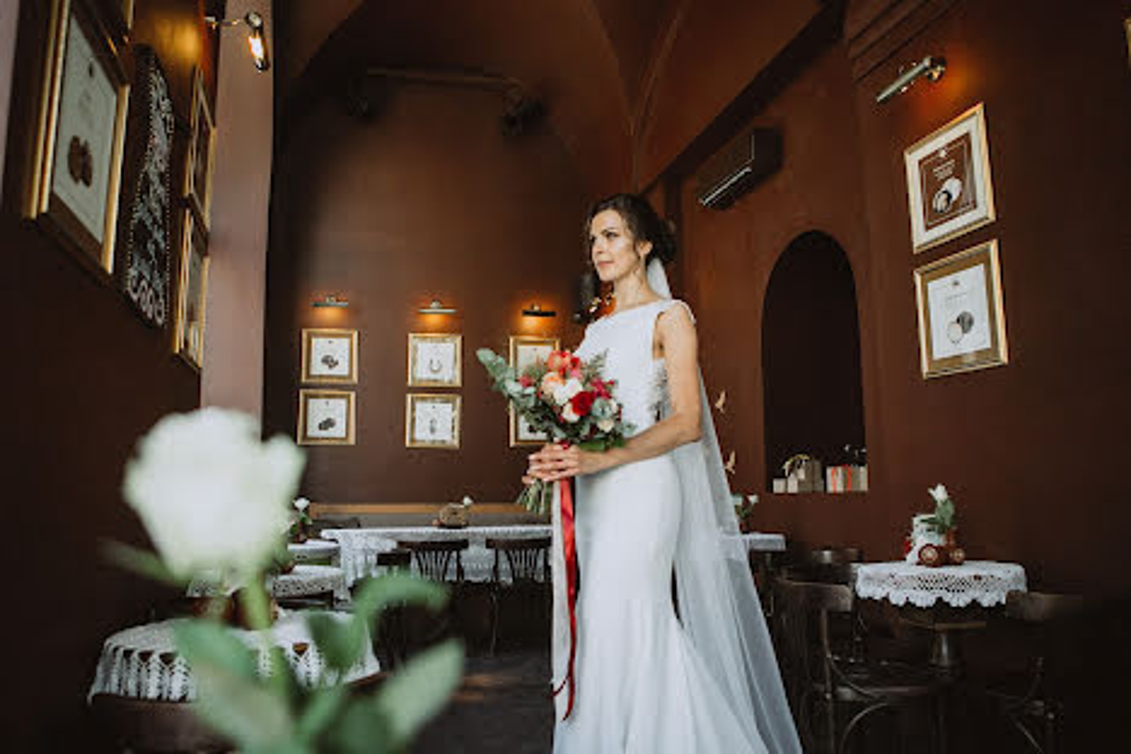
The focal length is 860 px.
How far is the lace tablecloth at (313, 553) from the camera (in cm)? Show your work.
Opposite edges: (288, 551), (339, 552)
Physical size ≈ 32.9 cm
Apparent size = √((339 - 288)² + (552 - 551)²) = 51 px
Distance = focal length × physical size / apparent size = 860 × 32.9 / 51 = 554.8 cm
